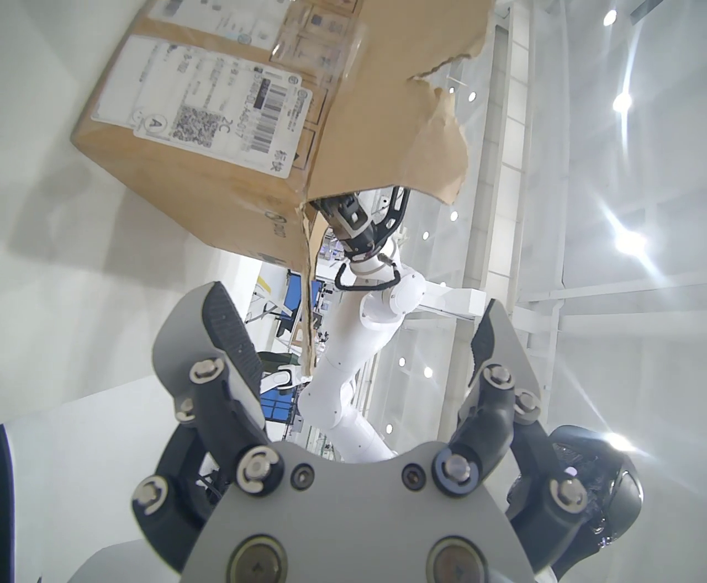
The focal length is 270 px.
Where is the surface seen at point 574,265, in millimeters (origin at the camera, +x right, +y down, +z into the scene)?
(3454, -424, 4160)

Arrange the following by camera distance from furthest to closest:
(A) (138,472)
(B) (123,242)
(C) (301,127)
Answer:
(A) (138,472) > (B) (123,242) > (C) (301,127)

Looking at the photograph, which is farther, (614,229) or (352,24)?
(614,229)

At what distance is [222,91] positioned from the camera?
181 millimetres

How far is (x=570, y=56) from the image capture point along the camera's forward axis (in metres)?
4.320

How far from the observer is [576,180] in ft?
13.834

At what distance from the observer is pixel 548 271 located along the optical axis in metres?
4.586

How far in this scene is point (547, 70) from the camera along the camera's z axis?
4827 mm

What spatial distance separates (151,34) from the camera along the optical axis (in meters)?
0.172

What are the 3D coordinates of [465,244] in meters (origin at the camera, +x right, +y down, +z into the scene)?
(2.219, -0.997, 5.566)

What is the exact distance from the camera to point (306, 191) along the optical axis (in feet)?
0.620

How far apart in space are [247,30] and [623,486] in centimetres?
76.4

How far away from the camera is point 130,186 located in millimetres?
223

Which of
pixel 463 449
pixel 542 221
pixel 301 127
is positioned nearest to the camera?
pixel 463 449

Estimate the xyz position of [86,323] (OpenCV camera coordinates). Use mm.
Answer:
(-242, 28, 218)

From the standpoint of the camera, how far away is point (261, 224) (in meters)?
0.239

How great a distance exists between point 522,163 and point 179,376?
669.6 cm

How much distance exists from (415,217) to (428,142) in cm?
686.9

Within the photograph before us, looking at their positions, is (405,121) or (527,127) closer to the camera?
(405,121)

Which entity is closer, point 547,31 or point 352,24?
point 352,24

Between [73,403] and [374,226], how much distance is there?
0.364 meters

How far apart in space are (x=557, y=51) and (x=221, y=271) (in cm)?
736.3

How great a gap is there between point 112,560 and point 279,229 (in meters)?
0.480
